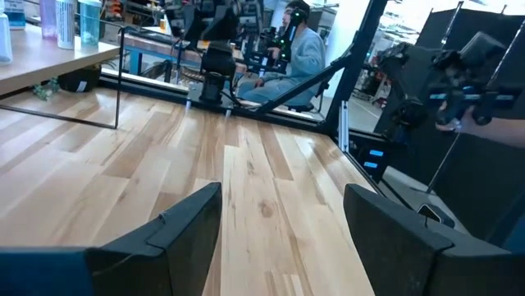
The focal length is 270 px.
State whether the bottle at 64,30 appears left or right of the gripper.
Left
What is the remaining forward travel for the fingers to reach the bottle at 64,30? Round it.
About 0.26 m
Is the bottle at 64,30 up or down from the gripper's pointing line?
Up
